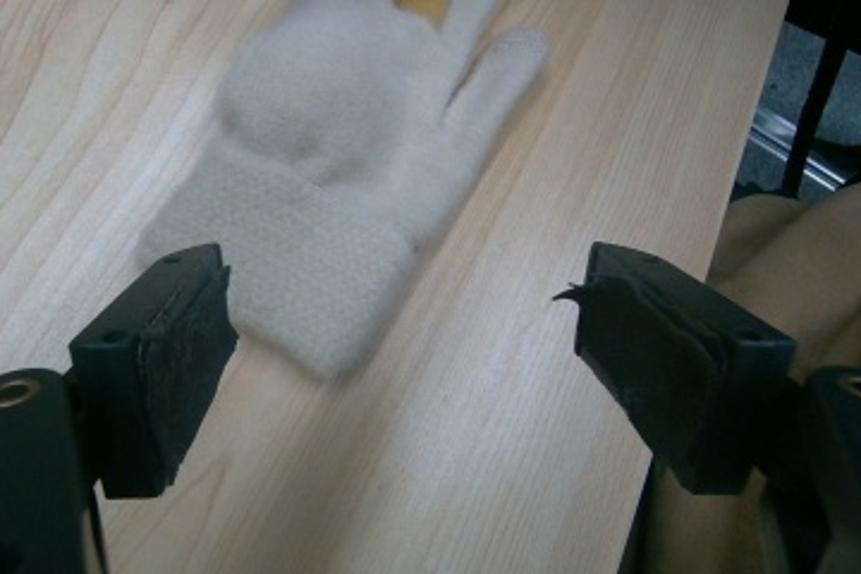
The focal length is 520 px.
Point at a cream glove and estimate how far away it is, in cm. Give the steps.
Position in the image: (343, 180)
Opposite edges: (224, 79), (452, 216)
Span in the image = √((452 − 224)² + (216 − 79)²) = 266 px
True span ≈ 8.7 cm
Depth = focal length × true span ÷ span in the image = 520 × 8.7 ÷ 266 = 17.0 cm
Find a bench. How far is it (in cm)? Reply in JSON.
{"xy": [534, 395], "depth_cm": 17.2}
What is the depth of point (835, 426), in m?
0.061
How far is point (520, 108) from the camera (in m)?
0.207
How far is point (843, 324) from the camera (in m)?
0.202
